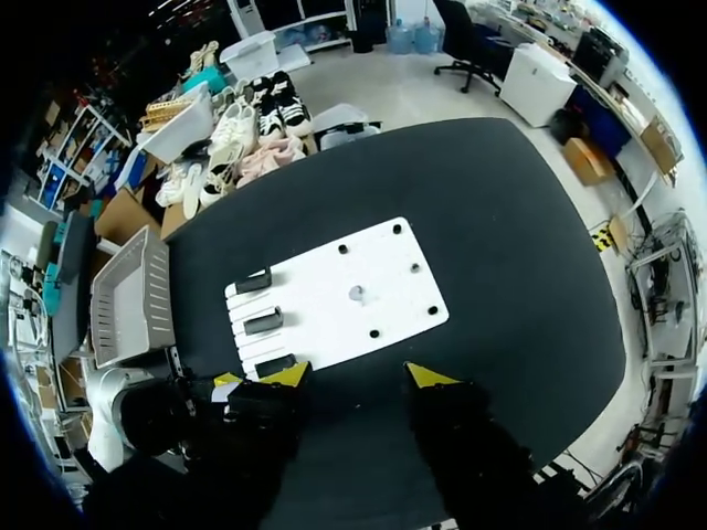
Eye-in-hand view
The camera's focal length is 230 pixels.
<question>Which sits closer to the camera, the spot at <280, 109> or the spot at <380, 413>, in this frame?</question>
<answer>The spot at <380, 413></answer>
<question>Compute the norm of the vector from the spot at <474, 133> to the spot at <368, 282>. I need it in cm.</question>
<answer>Roughly 38.1 cm</answer>
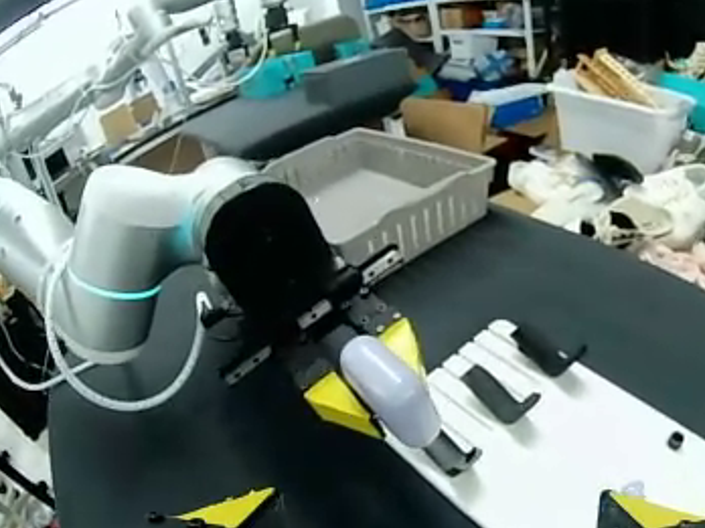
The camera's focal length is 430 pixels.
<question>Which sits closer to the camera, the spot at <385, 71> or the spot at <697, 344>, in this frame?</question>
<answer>The spot at <697, 344></answer>
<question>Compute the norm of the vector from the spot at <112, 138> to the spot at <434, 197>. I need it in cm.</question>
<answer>Roughly 310.4 cm</answer>
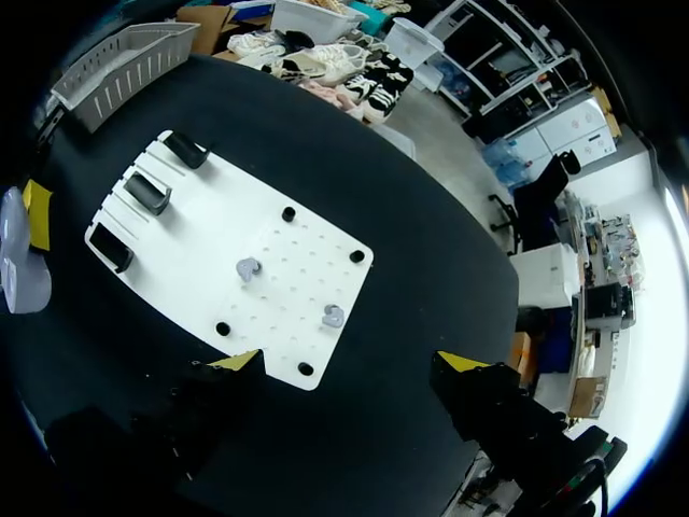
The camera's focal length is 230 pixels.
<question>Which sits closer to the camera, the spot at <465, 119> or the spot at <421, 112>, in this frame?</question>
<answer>The spot at <421, 112></answer>
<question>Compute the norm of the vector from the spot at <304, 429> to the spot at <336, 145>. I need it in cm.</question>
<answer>Roughly 33.4 cm</answer>
